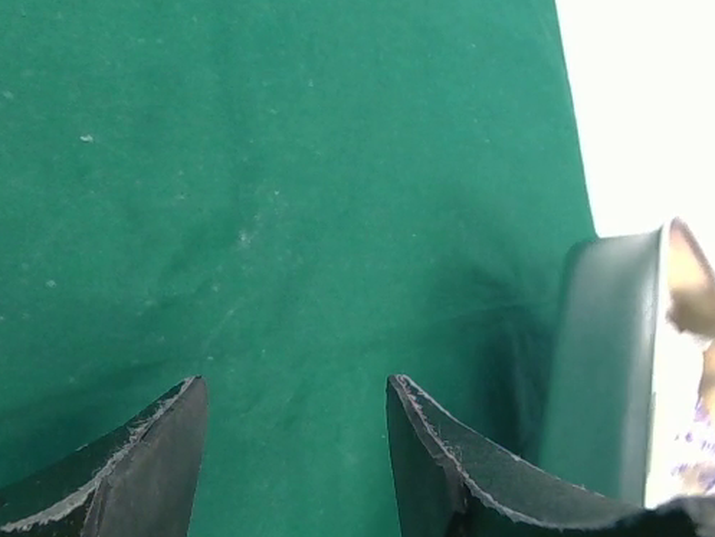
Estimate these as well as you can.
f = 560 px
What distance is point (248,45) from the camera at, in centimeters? 23 cm.
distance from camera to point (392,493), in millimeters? 241 mm.
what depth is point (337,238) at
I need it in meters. 0.24 m.
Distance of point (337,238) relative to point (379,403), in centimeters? 7 cm.
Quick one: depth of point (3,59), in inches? 6 in.
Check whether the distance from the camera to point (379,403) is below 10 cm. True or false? False.
